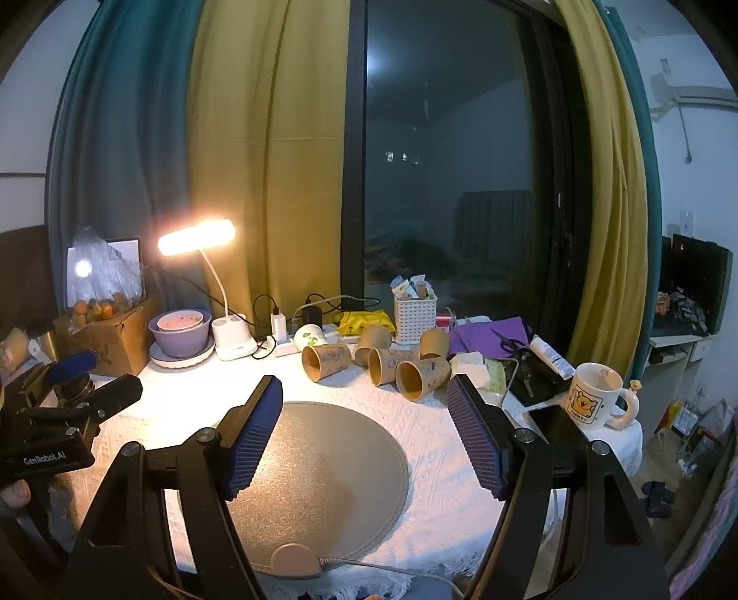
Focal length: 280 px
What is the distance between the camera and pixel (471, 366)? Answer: Around 45.2 centimeters.
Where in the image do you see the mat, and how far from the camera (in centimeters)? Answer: (323, 475), 31.1 centimeters
